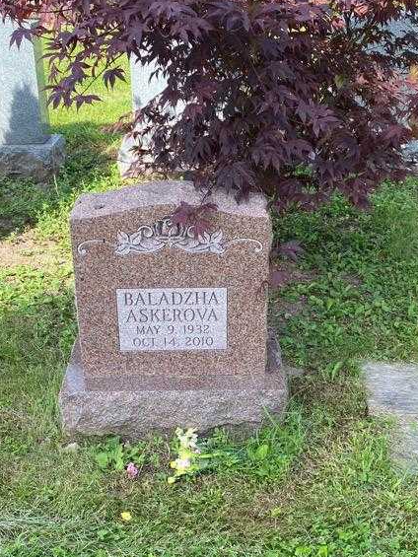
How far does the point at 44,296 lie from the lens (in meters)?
4.09

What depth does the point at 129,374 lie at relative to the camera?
3003 millimetres

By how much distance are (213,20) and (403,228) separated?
2727mm

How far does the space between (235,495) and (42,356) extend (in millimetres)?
1322

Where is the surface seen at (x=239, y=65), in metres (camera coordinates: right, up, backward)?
(0.11, 0.80, -2.74)

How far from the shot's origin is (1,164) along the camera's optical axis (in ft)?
19.2

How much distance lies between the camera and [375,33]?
3582mm

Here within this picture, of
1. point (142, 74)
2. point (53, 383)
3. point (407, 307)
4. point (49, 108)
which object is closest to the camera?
point (53, 383)

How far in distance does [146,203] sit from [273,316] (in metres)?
1.35

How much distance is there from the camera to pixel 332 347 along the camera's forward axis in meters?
3.61

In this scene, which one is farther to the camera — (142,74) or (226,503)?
(142,74)

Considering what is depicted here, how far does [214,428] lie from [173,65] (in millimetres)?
1460

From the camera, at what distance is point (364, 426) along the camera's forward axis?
3.03m

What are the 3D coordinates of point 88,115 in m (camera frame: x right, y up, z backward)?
(-1.29, 1.74, -7.79)

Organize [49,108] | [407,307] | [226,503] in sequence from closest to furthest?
[226,503], [407,307], [49,108]

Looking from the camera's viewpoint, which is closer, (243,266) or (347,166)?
(243,266)

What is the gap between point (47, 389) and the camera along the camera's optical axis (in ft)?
10.6

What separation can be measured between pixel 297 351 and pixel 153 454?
99 cm

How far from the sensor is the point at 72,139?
270 inches

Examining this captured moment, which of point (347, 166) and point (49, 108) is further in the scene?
point (49, 108)

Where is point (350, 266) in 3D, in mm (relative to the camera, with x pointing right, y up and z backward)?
(858, 69, -4393)

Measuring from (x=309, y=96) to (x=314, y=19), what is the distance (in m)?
0.29

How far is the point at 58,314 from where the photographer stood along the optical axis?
3916 mm
